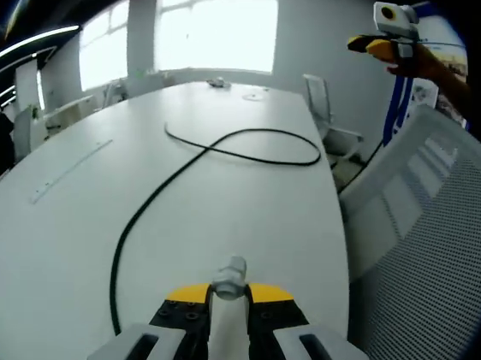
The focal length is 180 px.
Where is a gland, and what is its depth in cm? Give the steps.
Position in the image: (230, 278)
Edge pixels: (213, 277), (245, 277)
Size in the image = 245 - 213 = 32 px
Physical size: about 2.1 cm
Distance = focal length * physical size / size in the image = 180 * 2.1 / 32 = 11.8 cm
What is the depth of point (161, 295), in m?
0.152
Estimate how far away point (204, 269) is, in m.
0.177
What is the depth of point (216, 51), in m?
1.730
